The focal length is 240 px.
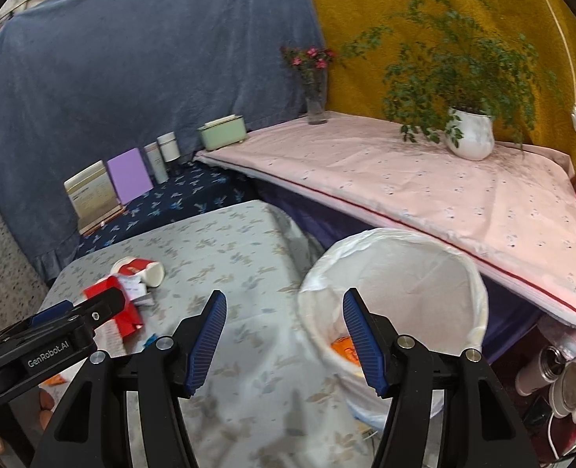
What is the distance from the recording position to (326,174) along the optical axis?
0.509 m

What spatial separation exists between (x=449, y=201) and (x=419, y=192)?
6.1 centimetres

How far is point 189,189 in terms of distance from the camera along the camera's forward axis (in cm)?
83.8

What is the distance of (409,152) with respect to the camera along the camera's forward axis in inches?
23.70

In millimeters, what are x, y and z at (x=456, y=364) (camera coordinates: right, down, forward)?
(62, 47, 64)

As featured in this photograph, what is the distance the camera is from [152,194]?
0.882 m

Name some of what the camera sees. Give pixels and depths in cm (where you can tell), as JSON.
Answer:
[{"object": "orange wrapper", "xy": [344, 346]}, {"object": "cup", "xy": [141, 271], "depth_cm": 34.6}]

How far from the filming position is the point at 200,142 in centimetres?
105.1

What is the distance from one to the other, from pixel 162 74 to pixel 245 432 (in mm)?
1187

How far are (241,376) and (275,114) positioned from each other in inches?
48.57

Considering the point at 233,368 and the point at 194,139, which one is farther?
the point at 194,139

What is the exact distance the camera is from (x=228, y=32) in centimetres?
82.5

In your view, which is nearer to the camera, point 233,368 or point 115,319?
point 233,368

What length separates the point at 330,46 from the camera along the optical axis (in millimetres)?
879

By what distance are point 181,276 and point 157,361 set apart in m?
0.356

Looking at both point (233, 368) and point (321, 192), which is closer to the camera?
point (233, 368)

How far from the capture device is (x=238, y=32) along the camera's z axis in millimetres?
844

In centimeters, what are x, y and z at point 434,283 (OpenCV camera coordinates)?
(24.1, 8.1, 34.6)
